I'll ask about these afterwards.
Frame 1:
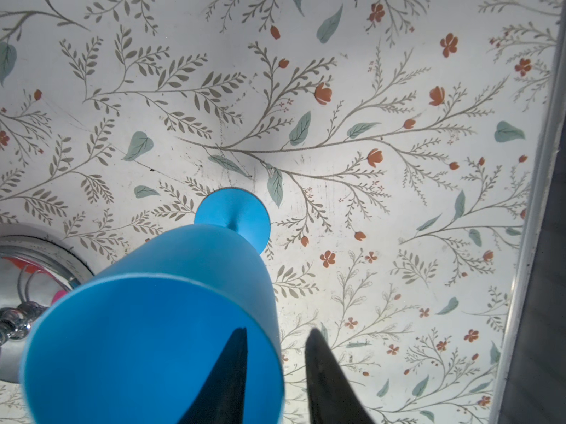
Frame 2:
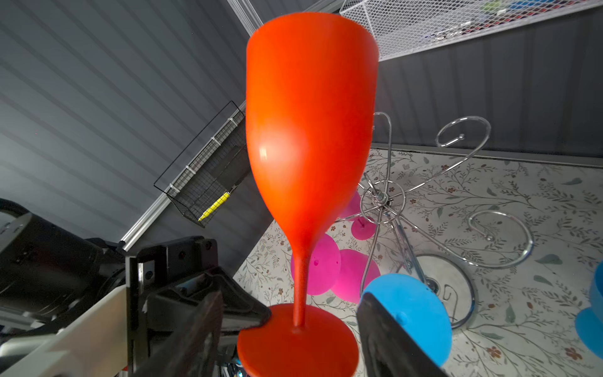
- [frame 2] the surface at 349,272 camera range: 32.6 centimeters.
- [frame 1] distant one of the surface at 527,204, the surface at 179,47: The surface at 527,204.
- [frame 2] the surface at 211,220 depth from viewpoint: 79.5 centimeters.
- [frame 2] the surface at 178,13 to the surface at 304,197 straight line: 78.0 centimeters.
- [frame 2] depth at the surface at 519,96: 43.8 centimeters.
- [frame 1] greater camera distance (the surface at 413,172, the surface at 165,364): The surface at 413,172.
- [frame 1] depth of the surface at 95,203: 22.2 centimeters.
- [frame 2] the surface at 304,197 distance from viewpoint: 11.1 centimeters.
